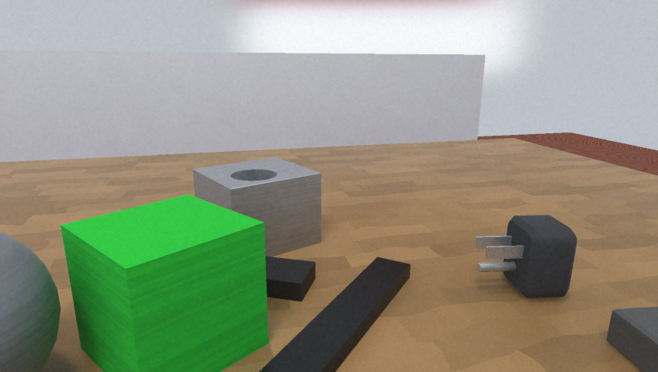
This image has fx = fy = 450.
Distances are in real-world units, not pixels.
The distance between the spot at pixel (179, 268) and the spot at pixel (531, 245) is 16 centimetres.
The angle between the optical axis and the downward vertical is 74°.
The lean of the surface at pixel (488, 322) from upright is 90°.
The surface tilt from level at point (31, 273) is 63°.
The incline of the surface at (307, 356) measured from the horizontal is 0°.
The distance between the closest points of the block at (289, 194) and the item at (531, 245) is 10 centimetres.
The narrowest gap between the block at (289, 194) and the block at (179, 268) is 4 centimetres.
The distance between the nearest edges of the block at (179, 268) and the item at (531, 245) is 11 centimetres.
